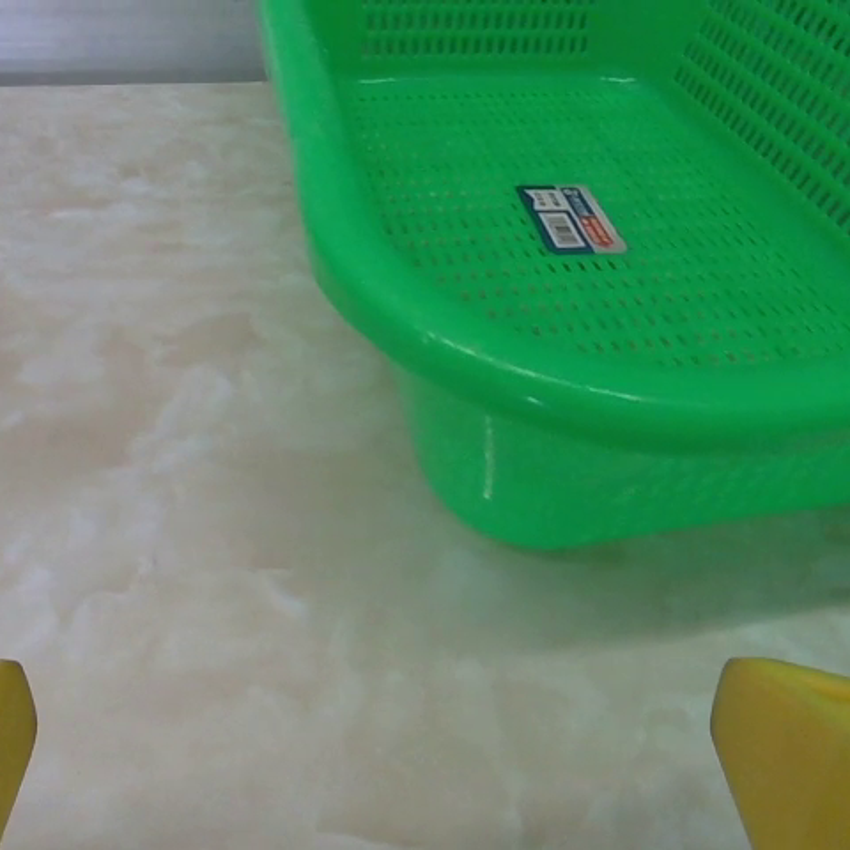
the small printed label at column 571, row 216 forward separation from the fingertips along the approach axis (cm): 25
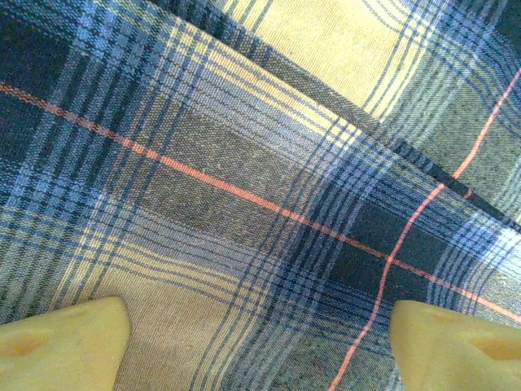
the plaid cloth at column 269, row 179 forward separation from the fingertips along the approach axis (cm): 2
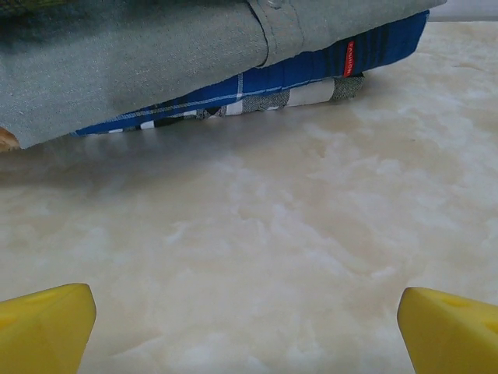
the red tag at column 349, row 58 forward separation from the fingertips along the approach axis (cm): 18
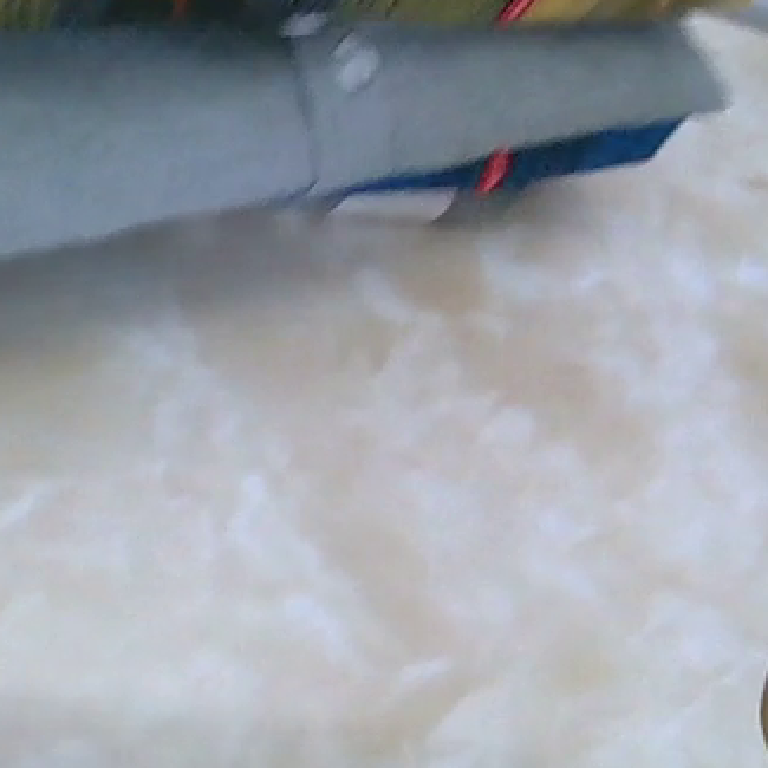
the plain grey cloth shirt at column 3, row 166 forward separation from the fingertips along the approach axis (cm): 12
